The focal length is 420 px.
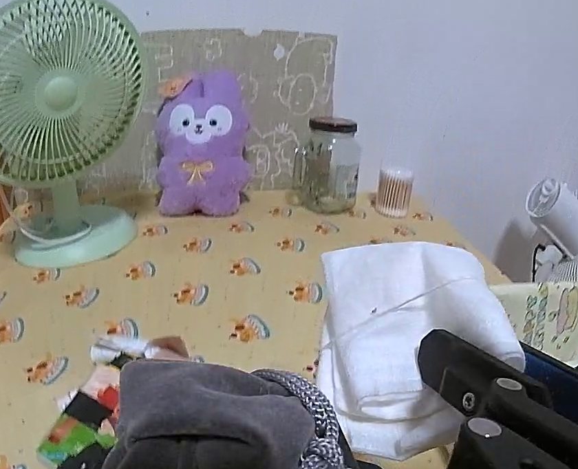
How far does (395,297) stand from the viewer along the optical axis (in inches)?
5.95

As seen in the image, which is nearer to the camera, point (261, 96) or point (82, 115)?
point (82, 115)

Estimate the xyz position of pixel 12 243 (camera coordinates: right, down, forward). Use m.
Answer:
(-0.396, -0.003, 0.521)

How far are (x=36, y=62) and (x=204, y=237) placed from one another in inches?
12.05

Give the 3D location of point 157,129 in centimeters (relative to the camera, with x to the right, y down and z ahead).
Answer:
(-19.9, -17.0, 62.9)

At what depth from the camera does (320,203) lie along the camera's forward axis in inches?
25.71

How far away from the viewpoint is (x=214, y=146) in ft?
1.955

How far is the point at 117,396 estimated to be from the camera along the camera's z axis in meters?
0.223

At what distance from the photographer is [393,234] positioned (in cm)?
60.7

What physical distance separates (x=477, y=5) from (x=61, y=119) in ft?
2.447

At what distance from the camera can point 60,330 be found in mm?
350

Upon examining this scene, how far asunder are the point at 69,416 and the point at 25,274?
1.033 ft

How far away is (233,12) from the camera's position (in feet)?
2.021

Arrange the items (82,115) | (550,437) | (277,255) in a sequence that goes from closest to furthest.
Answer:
(550,437)
(82,115)
(277,255)

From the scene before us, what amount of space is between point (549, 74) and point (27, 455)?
3.492ft

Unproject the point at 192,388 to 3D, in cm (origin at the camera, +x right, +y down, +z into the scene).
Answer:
(-1.8, 2.9, 7.5)

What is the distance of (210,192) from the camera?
1.978 feet

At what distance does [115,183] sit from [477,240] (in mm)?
750

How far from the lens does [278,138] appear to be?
2.355 ft

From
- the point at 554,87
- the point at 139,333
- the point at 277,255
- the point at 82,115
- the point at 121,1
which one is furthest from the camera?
the point at 554,87

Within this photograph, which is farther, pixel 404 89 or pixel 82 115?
pixel 404 89

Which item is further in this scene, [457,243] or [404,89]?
[404,89]

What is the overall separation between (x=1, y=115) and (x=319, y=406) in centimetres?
40.7
